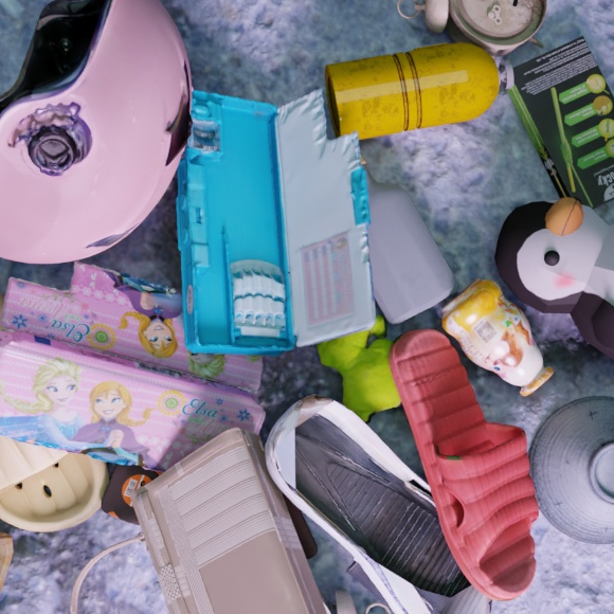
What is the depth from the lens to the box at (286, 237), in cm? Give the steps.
Edges: (269, 104), (269, 353)
Real size parallel to the image plane ≈ 21.5 cm
Size in pixels = 353 - 104 = 249 px
Focal length ≈ 970 px
Distance from the camera = focal length × real size / size in pixels = 970 × 21.5 / 249 = 83.8 cm
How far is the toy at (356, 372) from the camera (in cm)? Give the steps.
Edges: (349, 334), (387, 410)
Real size parallel to the image plane ≈ 7.6 cm
Size in pixels = √((387 - 349)² + (410 - 334)²) = 85 px
Distance from the camera = focal length × real size / size in pixels = 970 × 7.6 / 85 = 86.7 cm
